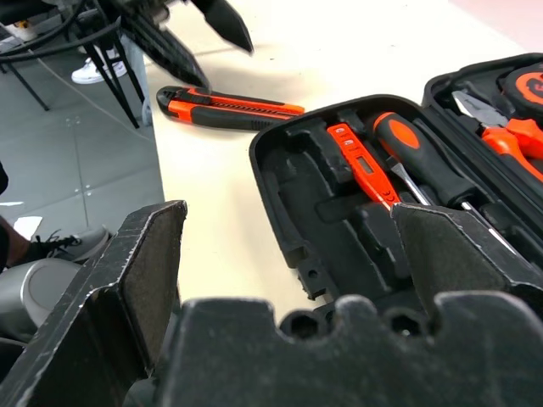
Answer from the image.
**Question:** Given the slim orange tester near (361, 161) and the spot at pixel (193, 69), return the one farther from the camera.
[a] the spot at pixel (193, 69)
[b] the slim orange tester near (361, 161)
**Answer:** [a] the spot at pixel (193, 69)

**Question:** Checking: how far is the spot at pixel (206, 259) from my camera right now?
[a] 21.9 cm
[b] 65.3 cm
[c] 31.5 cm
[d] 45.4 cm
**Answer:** [a] 21.9 cm

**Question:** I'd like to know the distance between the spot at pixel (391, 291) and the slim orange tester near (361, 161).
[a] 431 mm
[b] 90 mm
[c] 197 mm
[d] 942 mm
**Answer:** [b] 90 mm

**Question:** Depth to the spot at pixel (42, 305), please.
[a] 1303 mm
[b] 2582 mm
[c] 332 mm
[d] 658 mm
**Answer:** [c] 332 mm

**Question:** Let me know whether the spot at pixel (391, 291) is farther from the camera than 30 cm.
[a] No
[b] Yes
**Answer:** [a] No

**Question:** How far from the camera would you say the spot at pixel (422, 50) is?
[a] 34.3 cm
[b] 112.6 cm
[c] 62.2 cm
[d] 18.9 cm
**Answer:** [a] 34.3 cm

